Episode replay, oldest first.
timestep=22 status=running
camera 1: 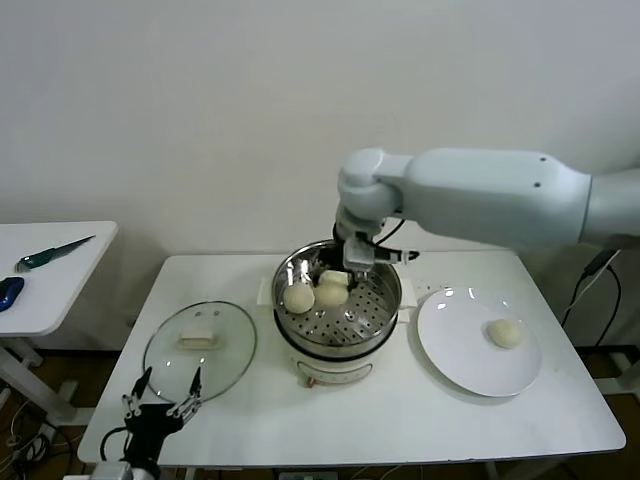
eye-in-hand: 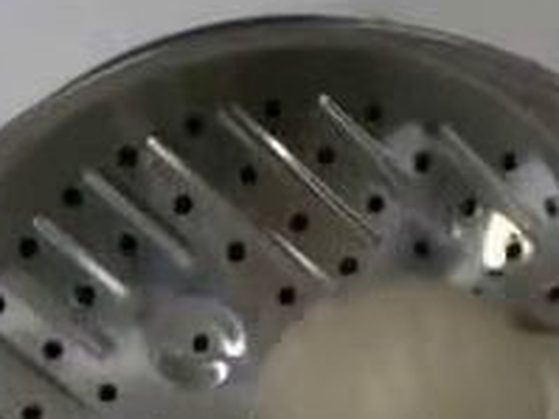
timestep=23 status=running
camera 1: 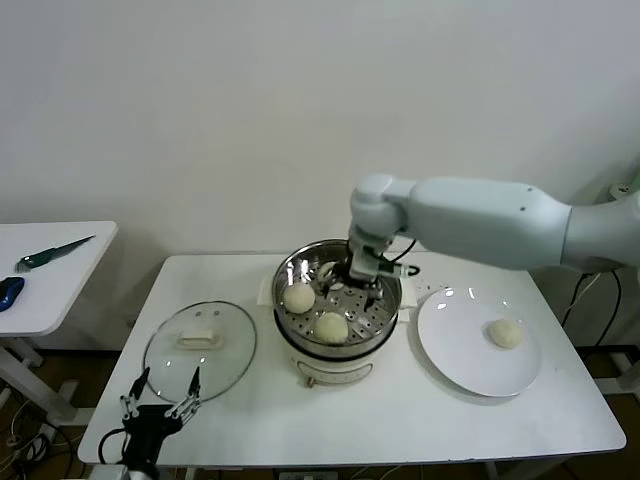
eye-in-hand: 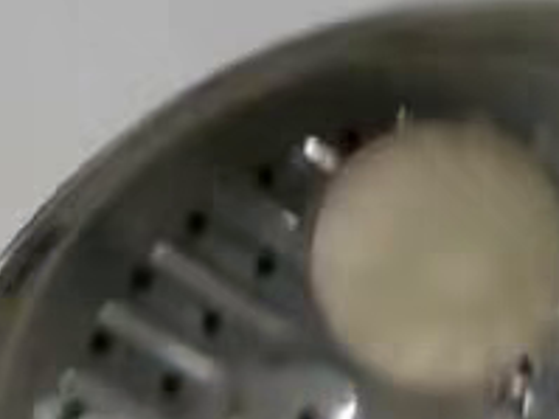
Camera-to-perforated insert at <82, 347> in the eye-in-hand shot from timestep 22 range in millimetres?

327mm from the camera.

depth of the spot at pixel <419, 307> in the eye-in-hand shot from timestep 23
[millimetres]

Roughly 241mm.

